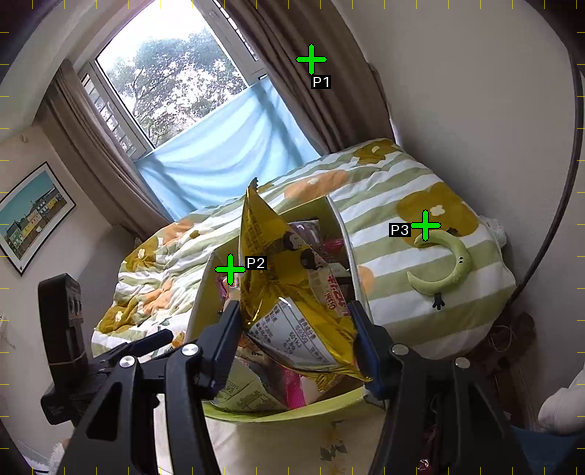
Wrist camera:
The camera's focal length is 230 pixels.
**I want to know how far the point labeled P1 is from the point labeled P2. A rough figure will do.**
about 1.13 m

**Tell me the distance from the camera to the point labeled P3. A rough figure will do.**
about 0.54 m

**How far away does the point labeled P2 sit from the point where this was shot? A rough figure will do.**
about 0.41 m

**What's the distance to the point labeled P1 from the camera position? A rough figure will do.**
about 0.84 m

